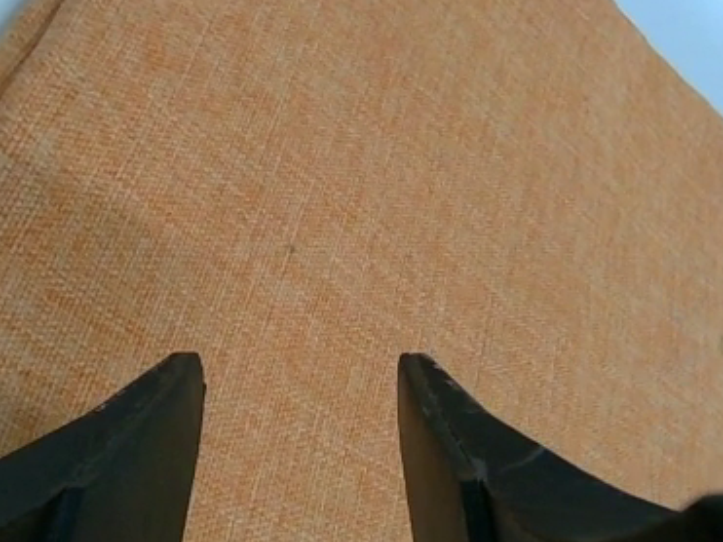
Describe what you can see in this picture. Two dark gripper fingers reach in over a woven orange-tan cloth, with a pale surface showing at the upper corners.
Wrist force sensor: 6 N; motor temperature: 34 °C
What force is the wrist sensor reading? 6 N
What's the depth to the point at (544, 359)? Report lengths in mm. 298 mm
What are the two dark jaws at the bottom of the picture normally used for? Gripping and picking things up
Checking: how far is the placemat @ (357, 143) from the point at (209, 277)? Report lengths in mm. 81 mm
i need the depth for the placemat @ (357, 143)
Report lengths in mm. 266 mm
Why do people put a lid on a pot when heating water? A lid keeps the heat in, so the water boils sooner.
